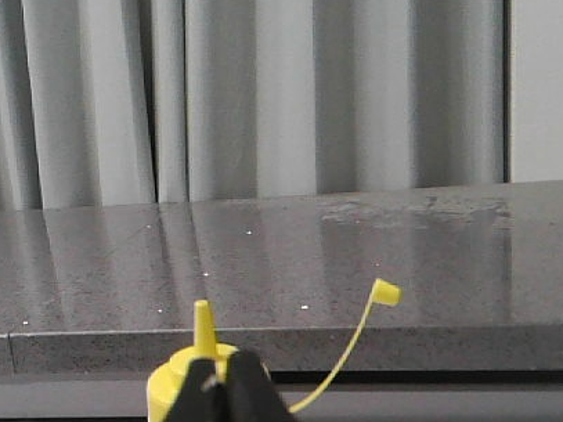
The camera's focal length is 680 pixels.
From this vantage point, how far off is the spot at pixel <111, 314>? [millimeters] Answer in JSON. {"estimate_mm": 637}
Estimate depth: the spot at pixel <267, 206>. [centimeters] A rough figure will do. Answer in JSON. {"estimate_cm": 111}
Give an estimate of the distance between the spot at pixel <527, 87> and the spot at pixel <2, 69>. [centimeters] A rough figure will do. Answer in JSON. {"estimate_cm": 89}
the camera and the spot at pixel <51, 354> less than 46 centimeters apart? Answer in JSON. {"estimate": false}
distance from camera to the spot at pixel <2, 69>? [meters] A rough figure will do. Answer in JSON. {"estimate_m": 1.18}
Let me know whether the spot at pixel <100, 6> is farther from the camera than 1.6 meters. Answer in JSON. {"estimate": false}
